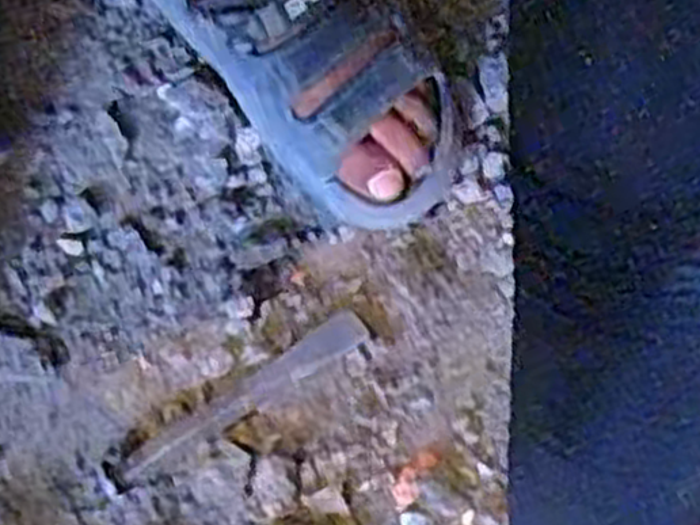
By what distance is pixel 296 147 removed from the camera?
648mm

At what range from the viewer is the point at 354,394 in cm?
63.3

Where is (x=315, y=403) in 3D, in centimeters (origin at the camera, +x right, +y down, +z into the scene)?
(-2.0, 8.1, 63.4)

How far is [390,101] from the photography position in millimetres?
646

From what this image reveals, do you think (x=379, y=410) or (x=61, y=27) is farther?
(x=61, y=27)

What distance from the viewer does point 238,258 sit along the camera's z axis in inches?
25.94

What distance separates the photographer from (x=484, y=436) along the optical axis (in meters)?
0.629

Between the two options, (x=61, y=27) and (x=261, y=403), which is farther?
(x=61, y=27)

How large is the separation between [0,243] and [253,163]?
157mm

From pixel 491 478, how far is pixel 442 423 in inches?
1.62

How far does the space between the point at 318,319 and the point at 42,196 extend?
0.185 meters

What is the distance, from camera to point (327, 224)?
666 millimetres

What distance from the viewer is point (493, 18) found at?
2.319 ft

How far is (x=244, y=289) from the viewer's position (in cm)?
65.1

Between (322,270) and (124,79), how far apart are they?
176 millimetres

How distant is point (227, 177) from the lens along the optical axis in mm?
672

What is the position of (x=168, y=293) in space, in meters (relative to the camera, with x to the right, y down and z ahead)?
(-0.108, 0.019, 0.655)

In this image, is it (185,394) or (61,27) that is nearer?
(185,394)

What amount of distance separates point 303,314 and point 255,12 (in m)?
0.176

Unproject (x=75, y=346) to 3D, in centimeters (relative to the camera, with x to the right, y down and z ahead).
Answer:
(-16.0, 4.9, 64.6)

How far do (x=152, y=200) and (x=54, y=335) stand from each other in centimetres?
10.0
